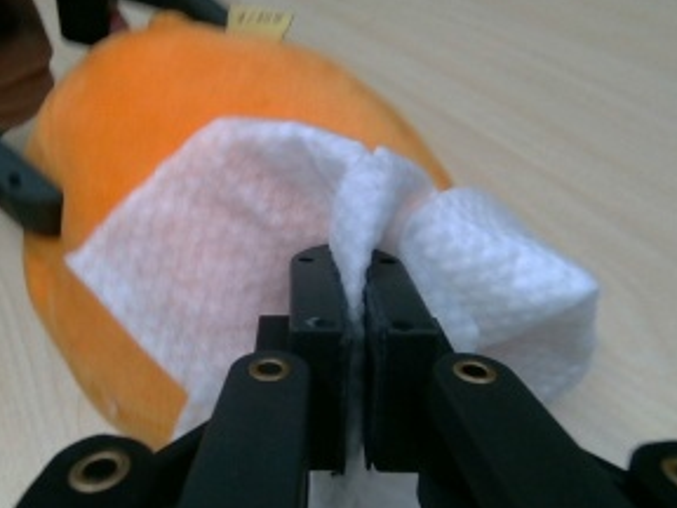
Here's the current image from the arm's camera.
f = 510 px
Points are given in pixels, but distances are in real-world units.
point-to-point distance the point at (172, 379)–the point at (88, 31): 0.140 m
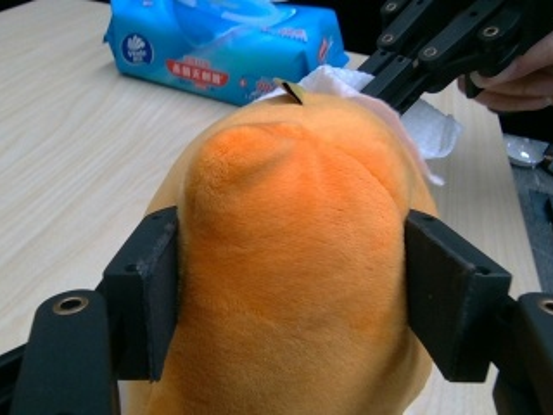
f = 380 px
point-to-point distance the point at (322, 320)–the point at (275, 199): 0.027 m
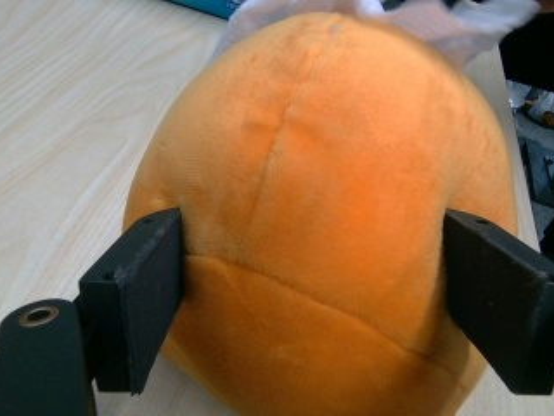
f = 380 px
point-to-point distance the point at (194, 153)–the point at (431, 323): 0.065 m
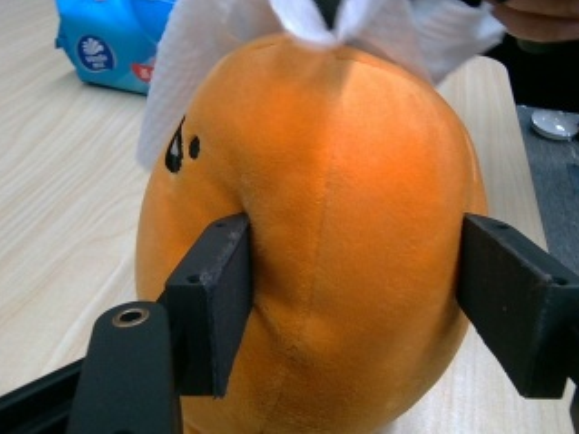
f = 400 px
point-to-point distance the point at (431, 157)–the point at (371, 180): 0.015 m
